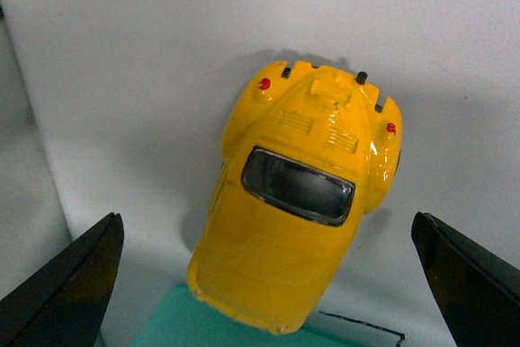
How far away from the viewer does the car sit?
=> 84 mm
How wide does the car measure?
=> 36 mm
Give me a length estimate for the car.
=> 80 mm
